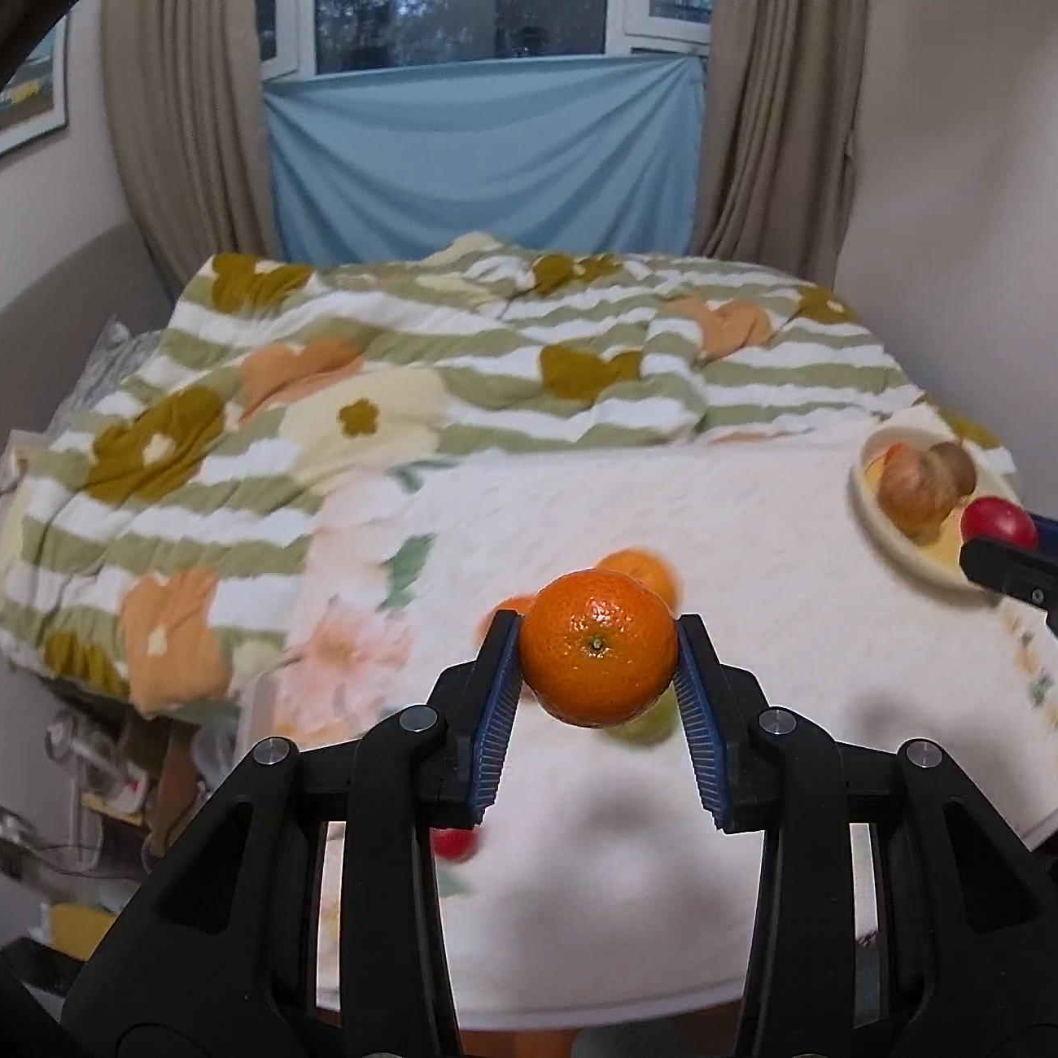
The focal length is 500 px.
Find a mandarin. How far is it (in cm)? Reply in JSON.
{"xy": [596, 640], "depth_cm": 10.0}
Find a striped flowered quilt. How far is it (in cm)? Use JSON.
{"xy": [329, 365], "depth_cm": 78.8}
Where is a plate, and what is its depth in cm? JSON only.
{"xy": [944, 548], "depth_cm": 36.8}
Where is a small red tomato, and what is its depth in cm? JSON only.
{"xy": [456, 846], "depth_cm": 20.4}
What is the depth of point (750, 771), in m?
0.066
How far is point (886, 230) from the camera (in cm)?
104.2
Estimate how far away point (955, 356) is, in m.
0.911
